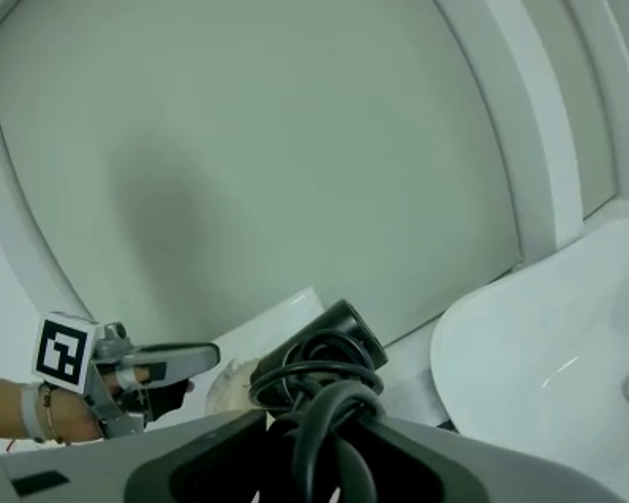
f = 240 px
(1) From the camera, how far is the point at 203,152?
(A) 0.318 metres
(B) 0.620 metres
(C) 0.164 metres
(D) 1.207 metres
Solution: (B) 0.620 metres
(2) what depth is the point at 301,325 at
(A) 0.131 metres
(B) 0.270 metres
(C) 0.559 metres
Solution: (C) 0.559 metres
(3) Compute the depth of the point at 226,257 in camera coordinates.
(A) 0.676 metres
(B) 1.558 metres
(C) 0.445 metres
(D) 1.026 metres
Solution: (A) 0.676 metres
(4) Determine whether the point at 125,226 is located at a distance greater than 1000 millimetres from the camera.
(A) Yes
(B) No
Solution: (B) No
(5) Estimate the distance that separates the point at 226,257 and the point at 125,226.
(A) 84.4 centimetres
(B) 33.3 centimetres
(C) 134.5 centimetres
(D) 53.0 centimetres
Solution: (B) 33.3 centimetres
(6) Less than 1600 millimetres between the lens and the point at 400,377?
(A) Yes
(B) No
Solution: (A) Yes
